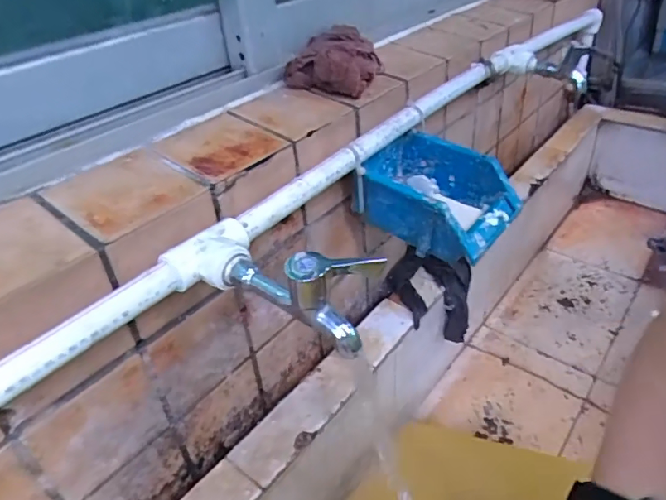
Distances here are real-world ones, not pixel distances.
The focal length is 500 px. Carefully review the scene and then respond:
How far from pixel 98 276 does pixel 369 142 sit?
0.317m

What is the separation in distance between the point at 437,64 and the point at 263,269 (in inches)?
14.76

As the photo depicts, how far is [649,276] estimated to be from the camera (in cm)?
99.9

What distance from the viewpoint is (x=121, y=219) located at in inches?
15.74

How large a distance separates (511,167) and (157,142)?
0.764m

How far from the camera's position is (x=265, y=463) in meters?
0.521

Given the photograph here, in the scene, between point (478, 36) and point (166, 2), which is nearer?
point (166, 2)

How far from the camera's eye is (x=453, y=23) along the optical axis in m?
0.813

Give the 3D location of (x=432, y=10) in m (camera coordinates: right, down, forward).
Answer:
(0.165, -0.397, 0.813)

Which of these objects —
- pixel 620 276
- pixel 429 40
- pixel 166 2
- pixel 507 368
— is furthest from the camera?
pixel 620 276

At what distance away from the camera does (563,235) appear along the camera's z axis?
1.124m

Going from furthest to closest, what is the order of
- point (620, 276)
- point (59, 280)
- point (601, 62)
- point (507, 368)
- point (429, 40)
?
point (601, 62) > point (620, 276) > point (507, 368) > point (429, 40) > point (59, 280)

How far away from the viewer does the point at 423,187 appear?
0.642 m

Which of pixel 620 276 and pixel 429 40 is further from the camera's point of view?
pixel 620 276

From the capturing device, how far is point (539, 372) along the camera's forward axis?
2.735ft

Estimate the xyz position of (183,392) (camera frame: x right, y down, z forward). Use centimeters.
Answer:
(-14.3, 13.6, 49.0)

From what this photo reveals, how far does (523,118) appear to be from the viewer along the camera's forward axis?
38.79 inches

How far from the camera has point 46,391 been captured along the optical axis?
38.4 centimetres

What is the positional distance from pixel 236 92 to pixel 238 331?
26.4 centimetres

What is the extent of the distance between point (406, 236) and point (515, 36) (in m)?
0.502

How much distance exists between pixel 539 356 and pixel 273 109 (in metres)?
0.614

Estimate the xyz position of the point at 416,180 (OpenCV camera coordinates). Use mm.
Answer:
(108, -90, 646)

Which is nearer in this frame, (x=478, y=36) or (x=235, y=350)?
(x=235, y=350)
